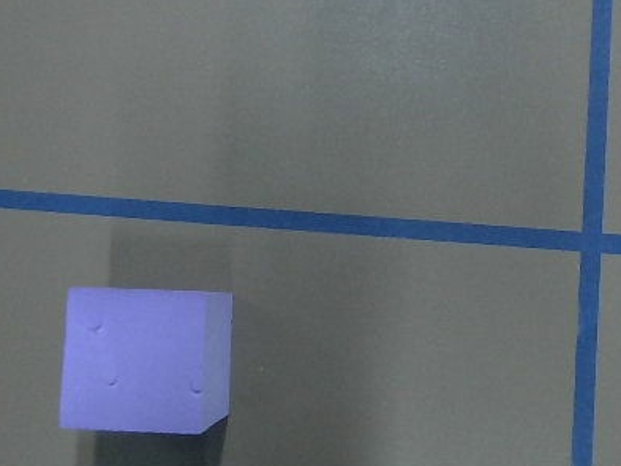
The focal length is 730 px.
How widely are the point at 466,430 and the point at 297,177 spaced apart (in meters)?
0.15

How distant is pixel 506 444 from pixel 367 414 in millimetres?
70

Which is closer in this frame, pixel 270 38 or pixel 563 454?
pixel 563 454

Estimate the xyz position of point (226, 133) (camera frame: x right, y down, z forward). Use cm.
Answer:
(-4.4, -5.2, 38.4)

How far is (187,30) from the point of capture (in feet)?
1.28

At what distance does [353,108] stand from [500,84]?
0.08m

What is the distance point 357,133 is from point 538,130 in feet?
0.30

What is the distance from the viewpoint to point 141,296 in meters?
0.32

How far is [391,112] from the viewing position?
37.7 centimetres

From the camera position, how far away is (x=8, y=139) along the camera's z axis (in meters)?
0.40

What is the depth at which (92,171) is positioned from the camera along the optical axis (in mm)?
389

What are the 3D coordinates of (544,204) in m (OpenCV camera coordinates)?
(0.119, -0.014, 0.365)

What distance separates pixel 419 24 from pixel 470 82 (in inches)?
1.62

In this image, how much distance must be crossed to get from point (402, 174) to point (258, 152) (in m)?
0.08

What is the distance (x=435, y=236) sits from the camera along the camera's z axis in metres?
0.37

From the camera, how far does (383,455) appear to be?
0.36 metres

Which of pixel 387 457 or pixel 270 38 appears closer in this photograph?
pixel 387 457

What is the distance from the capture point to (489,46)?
37.5 centimetres

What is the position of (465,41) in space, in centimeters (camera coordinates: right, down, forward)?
(8.1, -10.0, 37.7)

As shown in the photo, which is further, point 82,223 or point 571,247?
point 82,223

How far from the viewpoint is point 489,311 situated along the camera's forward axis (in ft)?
1.19
